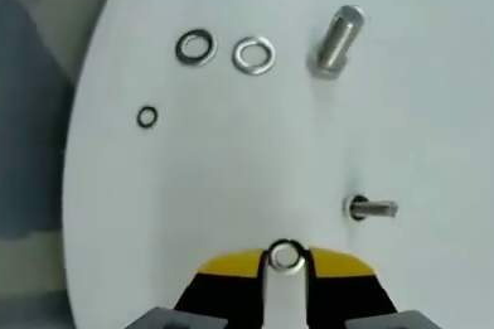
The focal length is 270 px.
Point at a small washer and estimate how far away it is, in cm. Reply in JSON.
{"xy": [252, 69], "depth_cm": 20.6}
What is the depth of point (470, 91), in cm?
22.6
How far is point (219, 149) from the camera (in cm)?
18.9
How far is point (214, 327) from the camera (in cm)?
5.7
